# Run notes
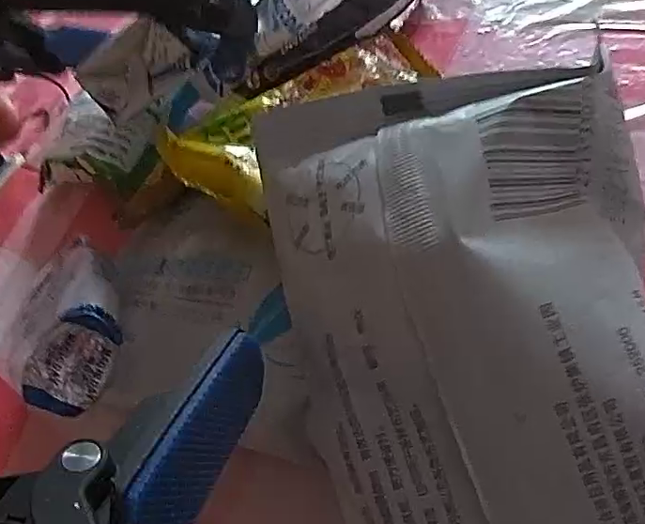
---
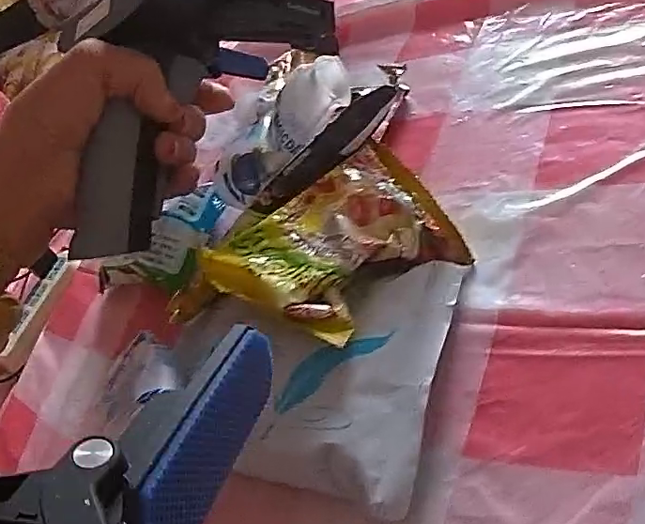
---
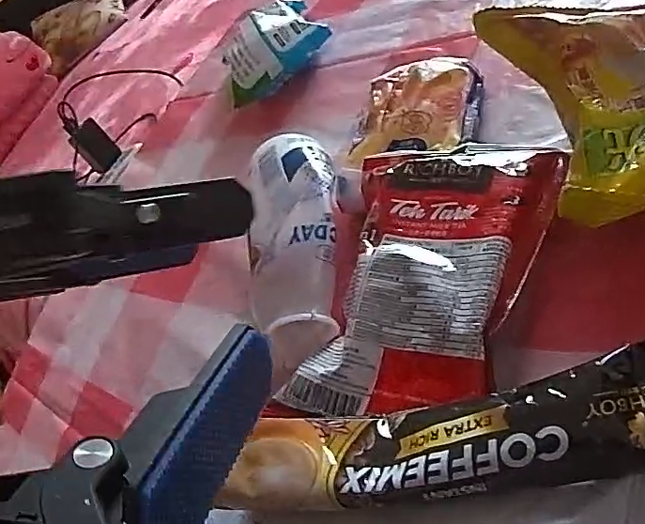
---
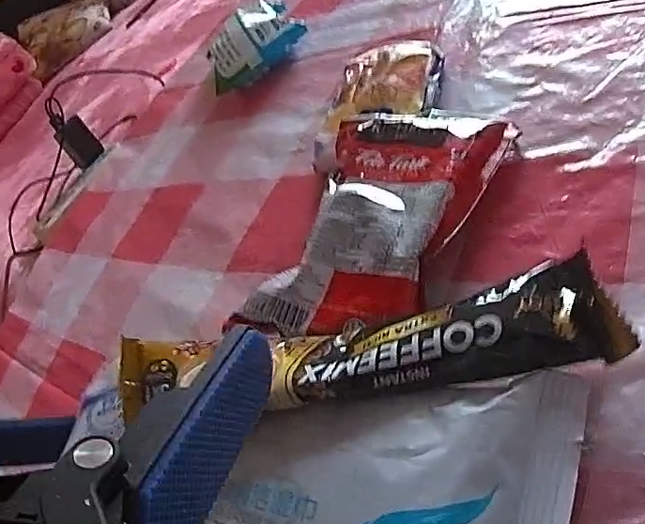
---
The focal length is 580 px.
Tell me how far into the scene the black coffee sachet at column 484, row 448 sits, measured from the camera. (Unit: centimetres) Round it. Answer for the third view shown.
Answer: 12
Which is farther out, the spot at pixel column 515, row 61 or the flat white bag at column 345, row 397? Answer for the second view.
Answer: spot at pixel column 515, row 61
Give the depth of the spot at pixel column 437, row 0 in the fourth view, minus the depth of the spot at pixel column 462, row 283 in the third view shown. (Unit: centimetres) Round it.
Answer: 16
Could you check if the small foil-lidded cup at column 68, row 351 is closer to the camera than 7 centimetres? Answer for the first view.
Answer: no
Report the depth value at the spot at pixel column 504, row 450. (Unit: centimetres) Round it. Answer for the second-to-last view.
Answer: 12
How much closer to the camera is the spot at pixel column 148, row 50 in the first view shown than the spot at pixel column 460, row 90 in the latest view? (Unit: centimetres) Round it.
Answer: 7
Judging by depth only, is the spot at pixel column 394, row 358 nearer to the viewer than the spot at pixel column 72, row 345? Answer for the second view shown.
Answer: yes
